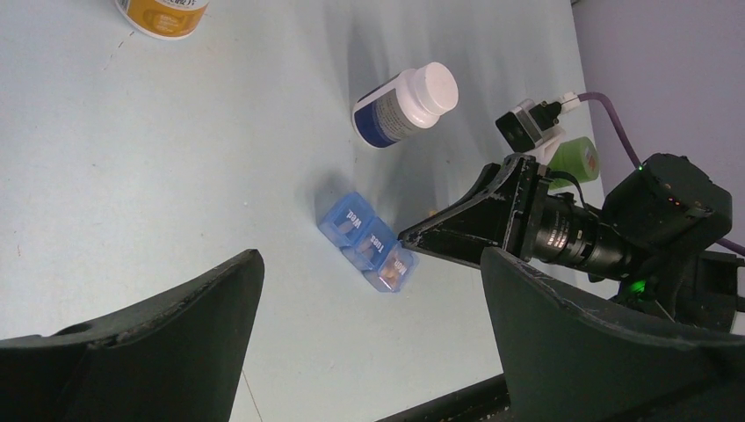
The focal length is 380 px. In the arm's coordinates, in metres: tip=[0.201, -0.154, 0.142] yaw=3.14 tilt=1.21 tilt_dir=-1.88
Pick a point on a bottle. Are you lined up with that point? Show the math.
Bottle: at (401, 107)
Spot straight below the gripper: (243, 277)
Error right in the picture: about 0.092 m
Error up in the picture: about 0.131 m
Picture right, in the arm's axes = (cos(yaw), sin(yaw)) = (cos(3.14), sin(3.14)) = (-1.000, 0.002)
Picture up, in the arm's axes = (-sin(yaw), cos(yaw)) = (-0.002, -1.000)
Move = error right * picture right + error up * picture up = 0.092 * (-1.000, 0.002) + 0.131 * (-0.002, -1.000) = (-0.092, -0.131) m
New position = tip + move = (0.201, -0.154) + (-0.092, -0.131) = (0.109, -0.285) m
Length of the move = sqrt((-0.092)^2 + (-0.131)^2) = 0.160 m
Lined up (within 0.02 m)? 0.160 >= 0.02, so no
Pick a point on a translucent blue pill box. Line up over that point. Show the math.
Translucent blue pill box: at (352, 228)
Spot straight below the gripper: (243, 277)
Error right in the picture: about 0.076 m
Error up in the picture: about 0.041 m
Picture right, in the arm's axes = (cos(yaw), sin(yaw)) = (cos(3.14), sin(3.14)) = (-1.000, 0.002)
Picture up, in the arm's axes = (-sin(yaw), cos(yaw)) = (-0.002, -1.000)
Move = error right * picture right + error up * picture up = 0.076 * (-1.000, 0.002) + 0.041 * (-0.002, -1.000) = (-0.076, -0.041) m
New position = tip + move = (0.201, -0.154) + (-0.076, -0.041) = (0.125, -0.195) m
Length of the move = sqrt((-0.076)^2 + (-0.041)^2) = 0.086 m
Already lined up (within 0.02 m)? 0.086 >= 0.02, so no
